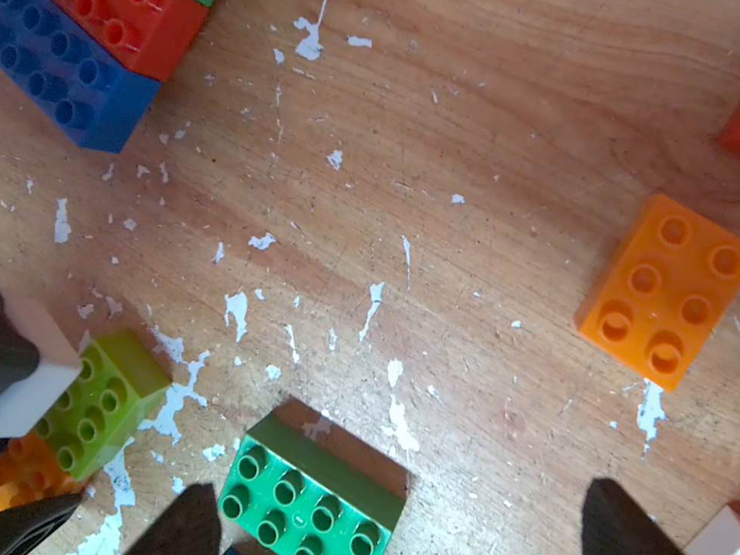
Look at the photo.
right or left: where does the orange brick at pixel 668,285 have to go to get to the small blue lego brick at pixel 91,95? Left
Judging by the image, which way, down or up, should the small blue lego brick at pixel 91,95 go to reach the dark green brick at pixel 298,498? Down
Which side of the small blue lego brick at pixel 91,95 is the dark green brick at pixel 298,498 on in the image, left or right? Right
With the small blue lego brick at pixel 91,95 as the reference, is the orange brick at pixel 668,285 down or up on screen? Down
